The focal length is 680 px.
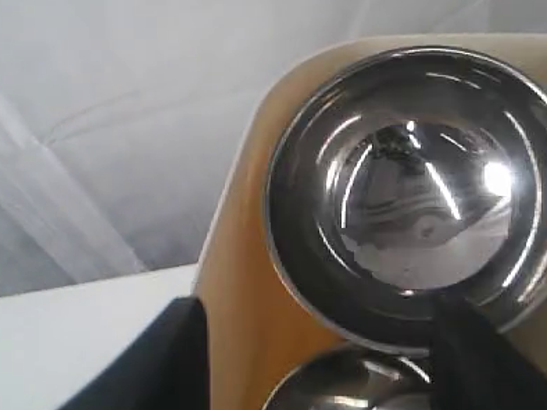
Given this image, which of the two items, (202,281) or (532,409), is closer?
(532,409)

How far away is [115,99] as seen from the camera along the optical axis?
0.410 m

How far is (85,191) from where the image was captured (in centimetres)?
47.7

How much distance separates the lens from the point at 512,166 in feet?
0.830

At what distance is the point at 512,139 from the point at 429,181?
35 millimetres

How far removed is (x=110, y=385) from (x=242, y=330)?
0.196 m

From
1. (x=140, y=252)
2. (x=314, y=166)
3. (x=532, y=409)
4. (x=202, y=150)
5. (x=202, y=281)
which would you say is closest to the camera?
(x=532, y=409)

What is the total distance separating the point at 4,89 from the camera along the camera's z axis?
0.401m

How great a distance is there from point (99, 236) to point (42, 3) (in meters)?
0.208

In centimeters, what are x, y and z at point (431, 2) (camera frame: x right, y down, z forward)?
(8.6, -11.0, 36.3)

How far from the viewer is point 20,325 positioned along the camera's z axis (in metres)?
0.433

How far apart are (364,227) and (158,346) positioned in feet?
0.549

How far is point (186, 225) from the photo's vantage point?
0.514 m

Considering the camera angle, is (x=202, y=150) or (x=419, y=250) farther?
(x=202, y=150)

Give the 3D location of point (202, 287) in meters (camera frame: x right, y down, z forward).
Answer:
(-0.025, 0.029, 0.245)

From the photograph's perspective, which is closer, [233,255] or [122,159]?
[233,255]

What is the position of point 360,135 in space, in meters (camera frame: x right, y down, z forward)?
(0.035, -0.028, 0.272)

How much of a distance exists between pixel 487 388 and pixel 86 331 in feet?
1.157

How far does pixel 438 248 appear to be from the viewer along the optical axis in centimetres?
25.4

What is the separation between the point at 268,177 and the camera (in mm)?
267

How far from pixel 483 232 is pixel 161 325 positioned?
0.171 m

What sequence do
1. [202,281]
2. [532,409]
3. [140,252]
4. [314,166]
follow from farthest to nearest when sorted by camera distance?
[140,252] → [314,166] → [202,281] → [532,409]

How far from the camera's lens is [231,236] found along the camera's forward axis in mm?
264
